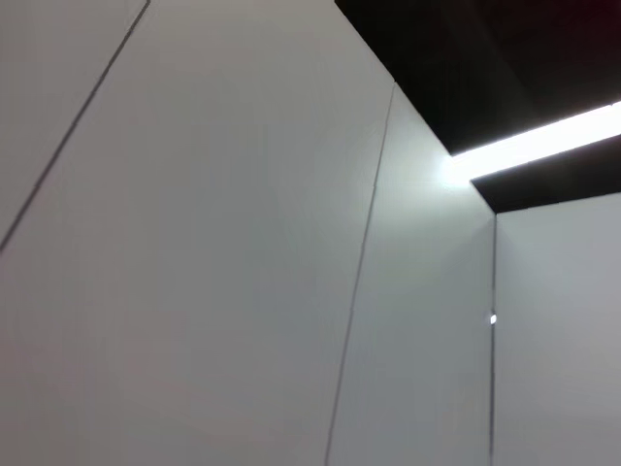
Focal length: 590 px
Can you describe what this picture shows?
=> It is a tilted view looking up at smooth, pale grey panels with thin dark seams, with a bright white strip of light against a dark area at the upper right.
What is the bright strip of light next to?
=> The pale wall panels.
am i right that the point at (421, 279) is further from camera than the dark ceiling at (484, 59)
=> no
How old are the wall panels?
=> I can't tell the age of the panels from a photo.
